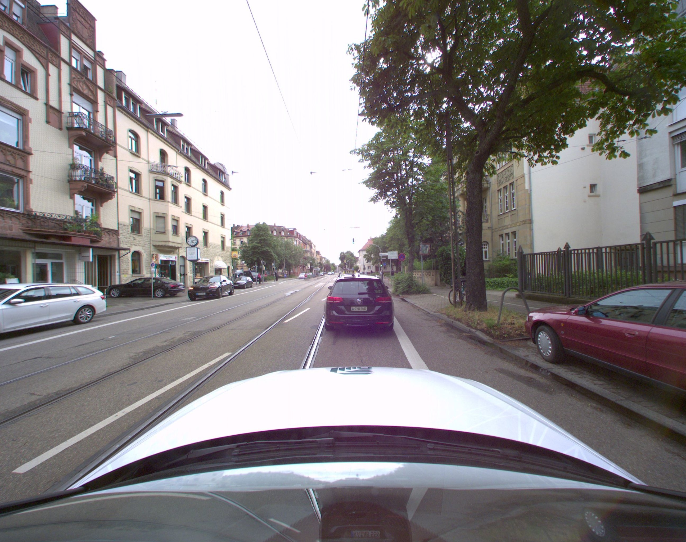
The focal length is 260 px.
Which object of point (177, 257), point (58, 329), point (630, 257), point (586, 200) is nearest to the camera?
point (630, 257)

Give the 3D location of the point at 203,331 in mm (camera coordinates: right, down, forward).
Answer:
(-3978, 1678, 7085)

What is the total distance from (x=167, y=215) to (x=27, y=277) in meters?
10.3

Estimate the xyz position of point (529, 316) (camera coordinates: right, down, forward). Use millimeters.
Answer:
(3421, 871, 4822)

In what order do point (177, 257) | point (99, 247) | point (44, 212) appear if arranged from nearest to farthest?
point (44, 212) < point (99, 247) < point (177, 257)

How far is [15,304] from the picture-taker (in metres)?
7.26

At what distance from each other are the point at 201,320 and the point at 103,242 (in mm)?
17161

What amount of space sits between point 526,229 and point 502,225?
9.93 feet

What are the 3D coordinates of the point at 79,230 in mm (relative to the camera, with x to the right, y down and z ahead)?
(-17334, -2516, 16606)

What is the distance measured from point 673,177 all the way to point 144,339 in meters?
20.4

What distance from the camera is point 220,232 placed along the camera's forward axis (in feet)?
125

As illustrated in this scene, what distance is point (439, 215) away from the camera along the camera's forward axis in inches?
677

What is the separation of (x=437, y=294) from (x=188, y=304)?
14730 millimetres

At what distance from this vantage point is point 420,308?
11016 millimetres

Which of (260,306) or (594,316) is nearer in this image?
(594,316)

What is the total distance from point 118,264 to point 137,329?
1750 cm

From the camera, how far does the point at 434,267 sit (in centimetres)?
2405

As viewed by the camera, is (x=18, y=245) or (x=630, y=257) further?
(x=18, y=245)

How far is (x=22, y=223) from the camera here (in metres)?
14.3

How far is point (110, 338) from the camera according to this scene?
263 inches

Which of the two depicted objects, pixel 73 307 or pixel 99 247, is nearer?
pixel 73 307

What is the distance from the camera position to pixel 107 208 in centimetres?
1958

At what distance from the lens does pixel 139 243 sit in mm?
22539
